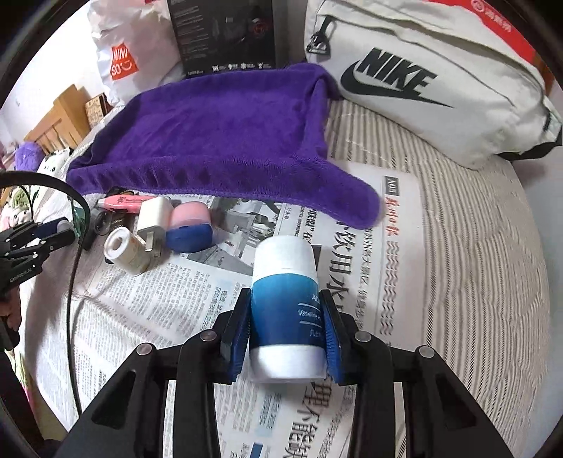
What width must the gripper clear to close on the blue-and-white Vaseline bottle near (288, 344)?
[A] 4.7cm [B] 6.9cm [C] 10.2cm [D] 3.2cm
D

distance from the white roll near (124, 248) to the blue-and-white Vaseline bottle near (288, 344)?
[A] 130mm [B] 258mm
A

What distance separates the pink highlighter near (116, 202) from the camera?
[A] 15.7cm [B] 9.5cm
A

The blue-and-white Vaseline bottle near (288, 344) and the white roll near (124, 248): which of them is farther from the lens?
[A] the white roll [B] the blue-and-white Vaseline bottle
A

